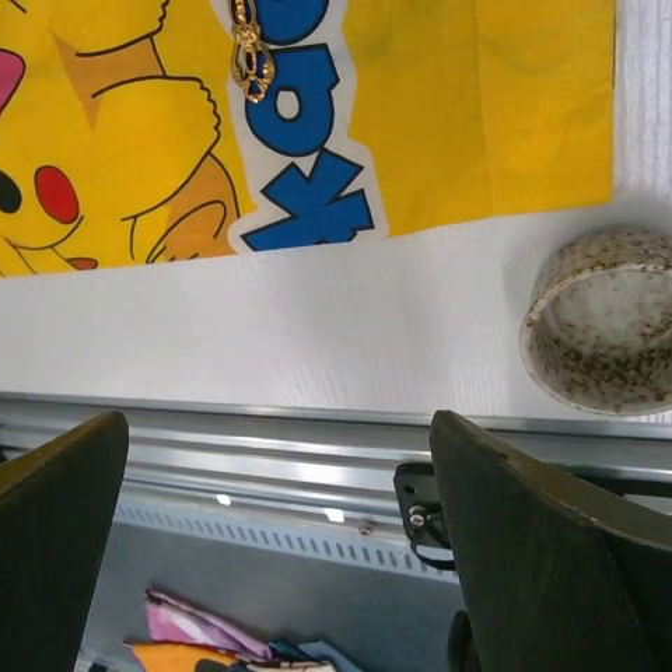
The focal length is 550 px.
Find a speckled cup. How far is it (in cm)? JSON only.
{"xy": [629, 329], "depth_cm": 23.8}
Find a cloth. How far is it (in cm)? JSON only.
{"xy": [174, 622], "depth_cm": 59.4}
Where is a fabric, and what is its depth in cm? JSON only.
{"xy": [41, 136], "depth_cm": 29.8}
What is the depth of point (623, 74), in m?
0.19
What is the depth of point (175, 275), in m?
0.32
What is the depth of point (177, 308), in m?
0.34
